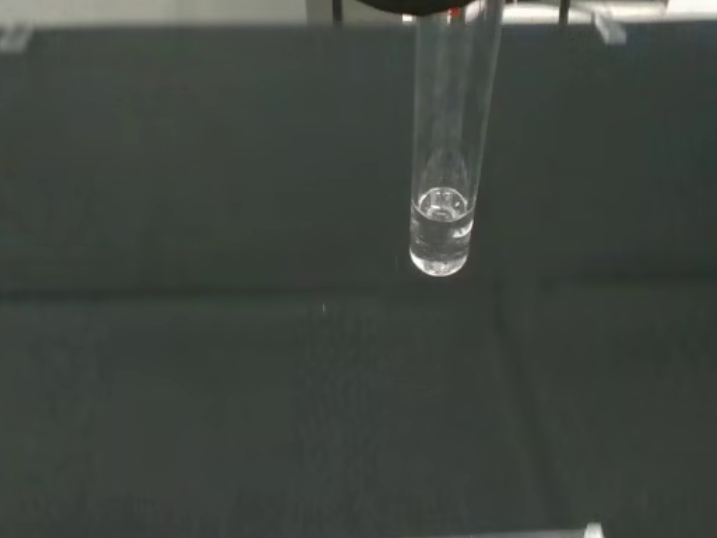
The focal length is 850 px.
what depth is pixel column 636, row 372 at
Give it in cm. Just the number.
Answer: 45.0
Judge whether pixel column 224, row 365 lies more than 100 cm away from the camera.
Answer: No
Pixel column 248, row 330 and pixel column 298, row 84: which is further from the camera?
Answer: pixel column 298, row 84
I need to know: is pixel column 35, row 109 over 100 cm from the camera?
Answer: No
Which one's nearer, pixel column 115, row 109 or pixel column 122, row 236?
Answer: pixel column 122, row 236
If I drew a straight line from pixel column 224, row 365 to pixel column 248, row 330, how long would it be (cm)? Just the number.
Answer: 2.8
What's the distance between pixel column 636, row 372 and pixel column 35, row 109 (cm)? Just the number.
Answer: 46.1
